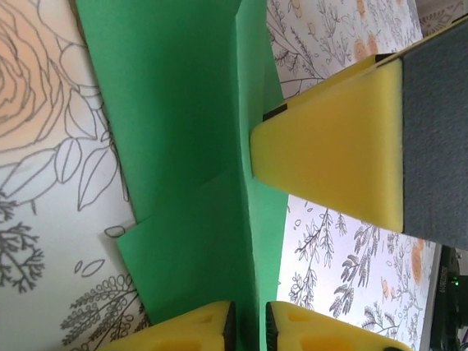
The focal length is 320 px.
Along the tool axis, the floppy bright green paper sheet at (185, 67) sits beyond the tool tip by 0.034 m.
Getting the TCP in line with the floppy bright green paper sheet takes 0.020 m to the left and 0.065 m up.
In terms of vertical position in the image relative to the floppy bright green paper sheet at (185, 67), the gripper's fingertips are further down.
